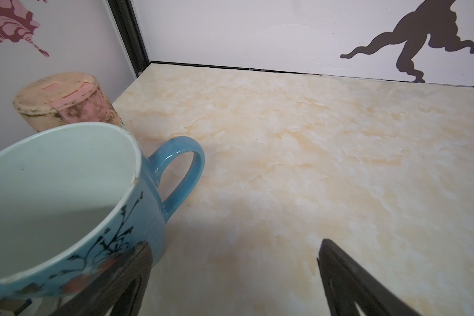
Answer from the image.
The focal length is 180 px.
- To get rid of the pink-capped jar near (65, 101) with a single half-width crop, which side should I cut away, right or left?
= left
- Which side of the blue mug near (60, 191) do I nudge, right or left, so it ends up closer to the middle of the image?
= left
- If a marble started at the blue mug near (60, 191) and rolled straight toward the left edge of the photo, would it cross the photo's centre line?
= no
